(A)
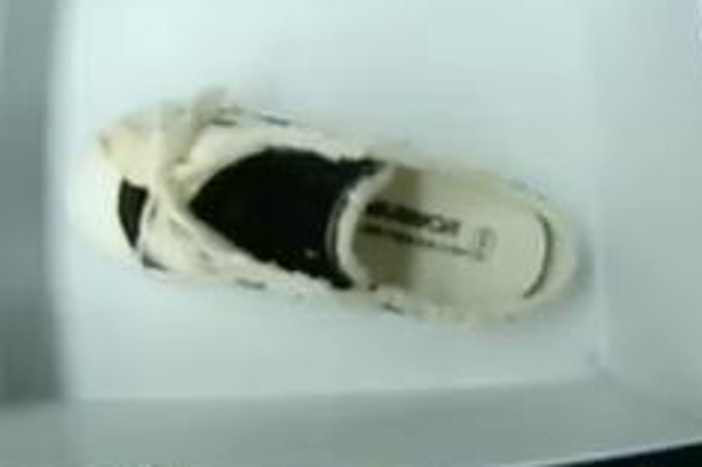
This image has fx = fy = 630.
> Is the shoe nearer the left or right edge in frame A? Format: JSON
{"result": "left"}
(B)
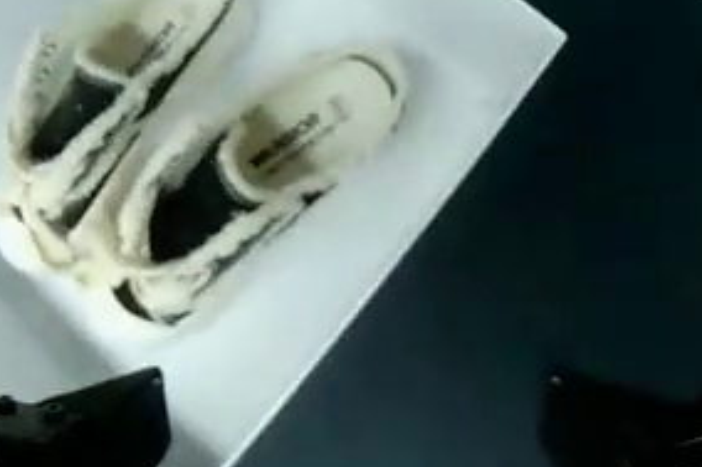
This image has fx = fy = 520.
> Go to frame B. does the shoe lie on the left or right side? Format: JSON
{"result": "left"}
